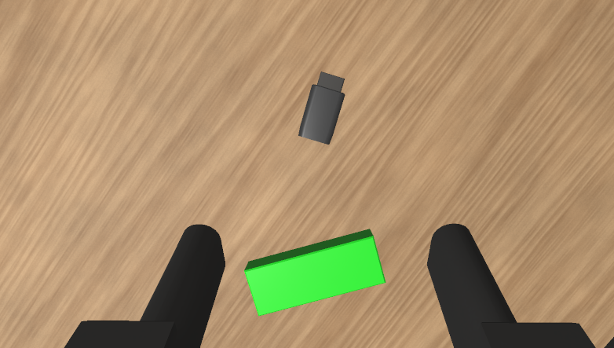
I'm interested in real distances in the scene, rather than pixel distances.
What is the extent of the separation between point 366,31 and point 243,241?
0.524 ft

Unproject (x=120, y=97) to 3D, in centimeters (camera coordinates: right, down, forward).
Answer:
(-12.0, -5.0, 24.6)

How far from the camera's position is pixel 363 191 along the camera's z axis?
0.822ft

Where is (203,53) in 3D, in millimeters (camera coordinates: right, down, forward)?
(-66, -77, 241)

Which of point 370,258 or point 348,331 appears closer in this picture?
point 370,258

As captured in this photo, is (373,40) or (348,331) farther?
(348,331)

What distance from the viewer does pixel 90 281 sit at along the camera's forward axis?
263mm

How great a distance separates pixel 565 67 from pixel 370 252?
0.564ft

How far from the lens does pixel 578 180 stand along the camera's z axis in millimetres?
246

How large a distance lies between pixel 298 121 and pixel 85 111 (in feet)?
0.456

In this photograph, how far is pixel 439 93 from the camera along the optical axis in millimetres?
241

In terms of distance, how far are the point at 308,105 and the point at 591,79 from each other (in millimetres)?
183

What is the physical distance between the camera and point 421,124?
24.4 centimetres

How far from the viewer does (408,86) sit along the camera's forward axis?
0.789 feet

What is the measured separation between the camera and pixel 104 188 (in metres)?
0.254

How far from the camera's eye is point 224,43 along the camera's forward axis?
0.240 meters
